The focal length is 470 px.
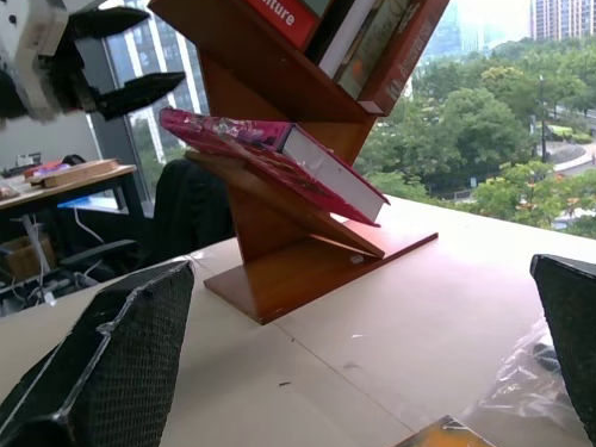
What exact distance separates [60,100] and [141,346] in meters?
0.384

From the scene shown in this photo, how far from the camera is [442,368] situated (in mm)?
371

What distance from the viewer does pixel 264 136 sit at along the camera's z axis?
1.291 feet

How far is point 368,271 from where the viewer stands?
0.568m

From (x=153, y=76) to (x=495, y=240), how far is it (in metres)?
0.439

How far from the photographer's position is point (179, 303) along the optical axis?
0.094 metres

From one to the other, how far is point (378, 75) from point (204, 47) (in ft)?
0.667

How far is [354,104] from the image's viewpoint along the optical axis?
525 mm

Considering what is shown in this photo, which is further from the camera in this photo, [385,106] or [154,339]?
[385,106]

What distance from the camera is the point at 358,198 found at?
0.458 m

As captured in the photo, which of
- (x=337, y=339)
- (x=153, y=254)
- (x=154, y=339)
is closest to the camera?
(x=154, y=339)

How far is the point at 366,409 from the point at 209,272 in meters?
0.376

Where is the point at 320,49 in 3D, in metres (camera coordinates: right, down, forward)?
(0.024, -0.184, 0.493)

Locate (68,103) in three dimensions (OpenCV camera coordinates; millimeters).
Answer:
(-195, -103, 405)

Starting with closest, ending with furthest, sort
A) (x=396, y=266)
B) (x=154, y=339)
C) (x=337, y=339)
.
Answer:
1. (x=154, y=339)
2. (x=337, y=339)
3. (x=396, y=266)

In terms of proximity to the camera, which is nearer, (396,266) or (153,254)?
(396,266)

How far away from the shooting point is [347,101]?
1.710ft

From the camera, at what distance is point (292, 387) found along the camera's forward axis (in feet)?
1.284

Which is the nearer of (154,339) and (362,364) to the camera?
(154,339)

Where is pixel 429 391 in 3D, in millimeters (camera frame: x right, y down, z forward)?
(100, 127, 350)

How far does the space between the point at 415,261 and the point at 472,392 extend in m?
0.245

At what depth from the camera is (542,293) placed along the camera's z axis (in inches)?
3.70

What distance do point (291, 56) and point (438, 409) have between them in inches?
13.64
